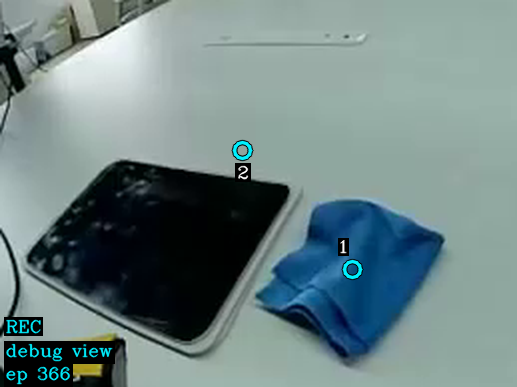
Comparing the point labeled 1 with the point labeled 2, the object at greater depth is the point labeled 2.
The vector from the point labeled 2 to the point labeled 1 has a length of 20.6 cm.
